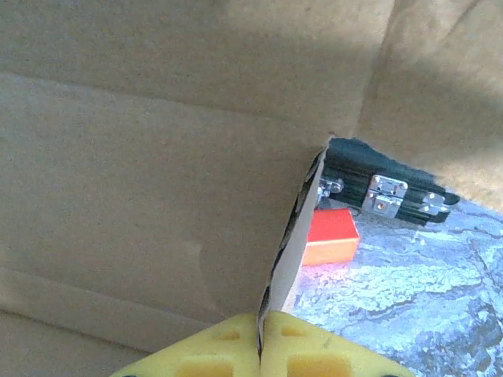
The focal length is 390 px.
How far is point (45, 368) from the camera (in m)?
0.236
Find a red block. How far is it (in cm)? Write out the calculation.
Pixel: (332, 238)
Edges: (331, 210), (331, 262)
Span in the image = 262 − 210 = 52 px
True span ≈ 3.9 cm
Distance from the camera = focal length × true span ÷ span in the image = 390 × 3.9 ÷ 52 = 29.2 cm
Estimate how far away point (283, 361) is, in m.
0.070
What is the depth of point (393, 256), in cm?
30.3
